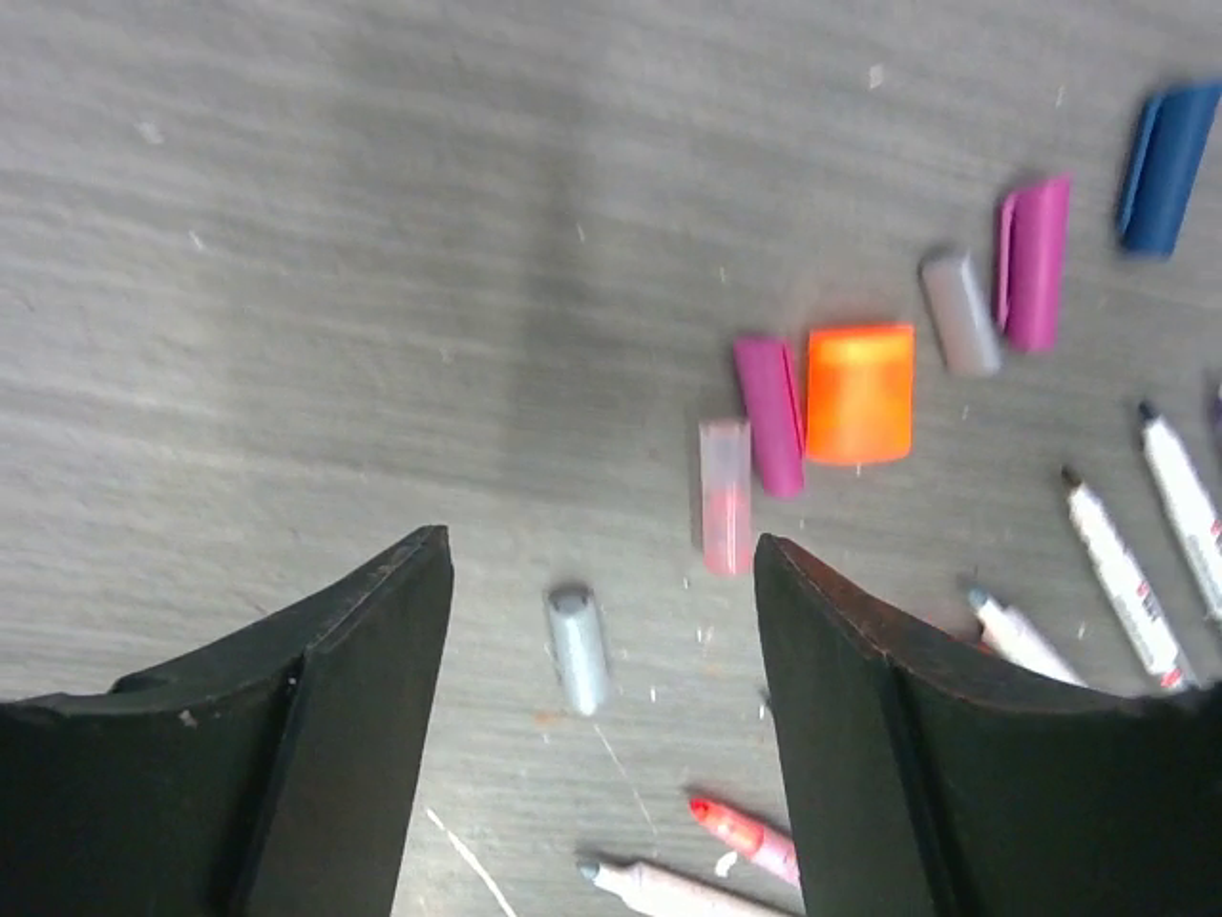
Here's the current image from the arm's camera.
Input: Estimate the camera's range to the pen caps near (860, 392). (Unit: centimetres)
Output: 18.1
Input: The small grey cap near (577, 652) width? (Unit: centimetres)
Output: 1.4
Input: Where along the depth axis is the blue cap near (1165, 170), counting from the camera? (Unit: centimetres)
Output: 18.0
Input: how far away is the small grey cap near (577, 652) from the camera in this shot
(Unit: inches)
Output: 7.9
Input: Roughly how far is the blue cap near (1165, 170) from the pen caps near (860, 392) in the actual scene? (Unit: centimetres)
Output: 9.3
